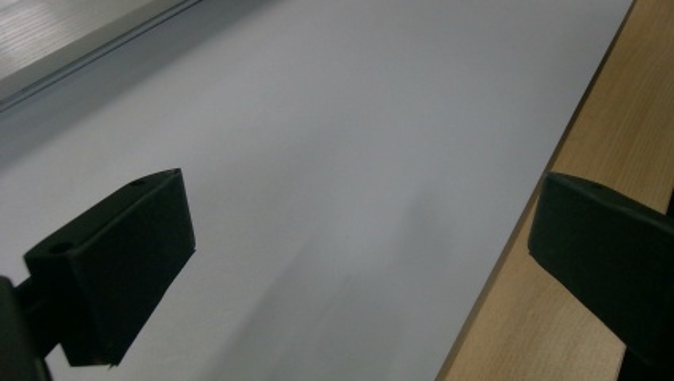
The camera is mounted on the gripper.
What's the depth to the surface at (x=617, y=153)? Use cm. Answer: 17.8cm
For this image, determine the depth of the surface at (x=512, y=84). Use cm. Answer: 20.4cm
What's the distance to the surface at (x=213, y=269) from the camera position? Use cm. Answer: 14.0cm
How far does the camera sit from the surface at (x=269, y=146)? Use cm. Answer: 17.5cm
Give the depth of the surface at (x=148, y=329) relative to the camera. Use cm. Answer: 12.7cm
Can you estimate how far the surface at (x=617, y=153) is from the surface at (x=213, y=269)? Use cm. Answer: 20.6cm
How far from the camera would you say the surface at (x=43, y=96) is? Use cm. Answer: 19.3cm
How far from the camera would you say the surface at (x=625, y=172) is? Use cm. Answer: 17.1cm
